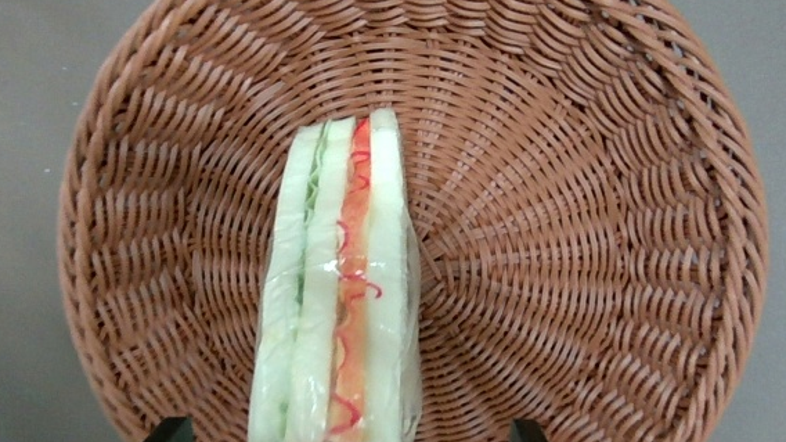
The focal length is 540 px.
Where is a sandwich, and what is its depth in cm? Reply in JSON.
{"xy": [341, 330], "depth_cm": 17.8}
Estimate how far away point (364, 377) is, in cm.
17.0
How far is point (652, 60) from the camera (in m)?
0.202
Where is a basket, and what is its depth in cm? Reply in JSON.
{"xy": [601, 193], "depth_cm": 25.0}
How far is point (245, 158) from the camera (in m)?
0.259
